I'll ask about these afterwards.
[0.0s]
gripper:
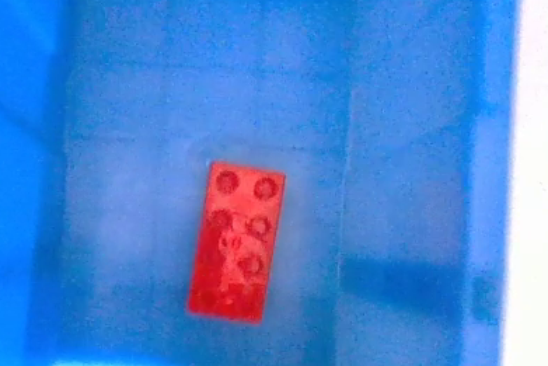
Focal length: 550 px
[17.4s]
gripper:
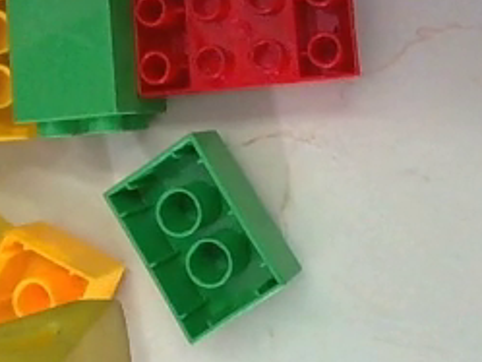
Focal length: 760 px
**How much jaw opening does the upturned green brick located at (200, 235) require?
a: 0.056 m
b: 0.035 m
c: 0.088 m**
b

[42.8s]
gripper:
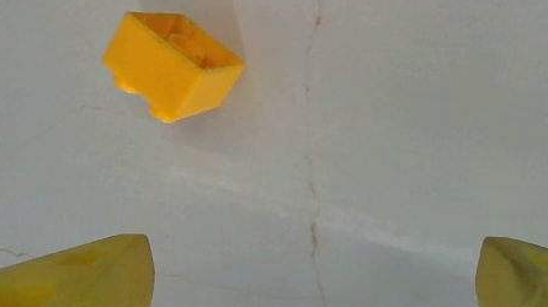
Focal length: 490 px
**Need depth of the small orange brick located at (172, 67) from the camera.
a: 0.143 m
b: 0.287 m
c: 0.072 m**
a

